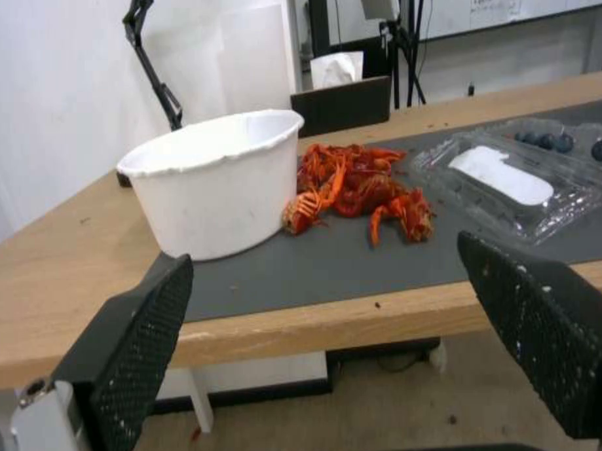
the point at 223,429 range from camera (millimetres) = 1133
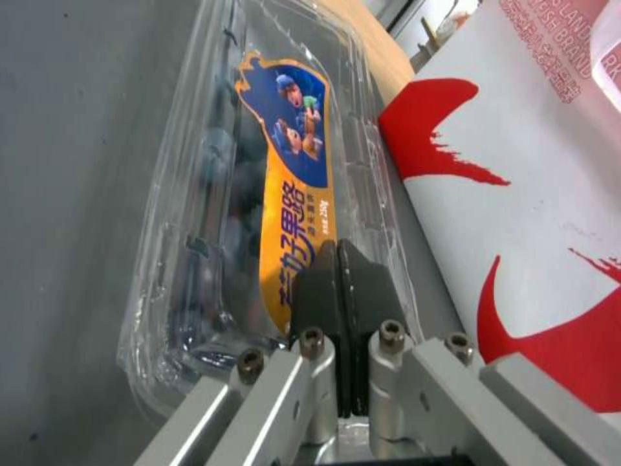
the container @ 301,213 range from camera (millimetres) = 148
